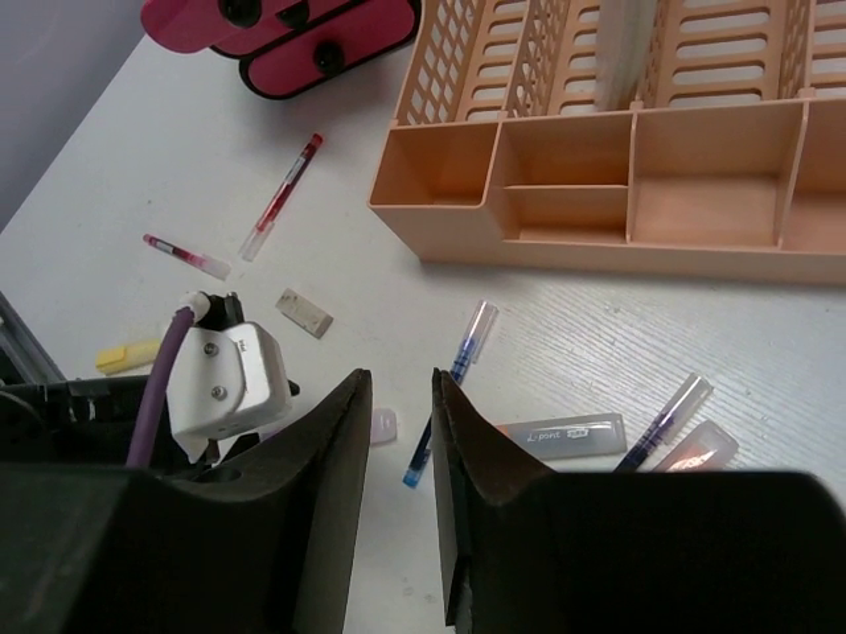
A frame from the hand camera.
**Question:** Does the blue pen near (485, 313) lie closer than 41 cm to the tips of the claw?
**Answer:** Yes

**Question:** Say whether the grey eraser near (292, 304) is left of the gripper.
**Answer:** Yes

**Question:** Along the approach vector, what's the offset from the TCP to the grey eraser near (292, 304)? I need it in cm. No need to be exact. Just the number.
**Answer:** 22

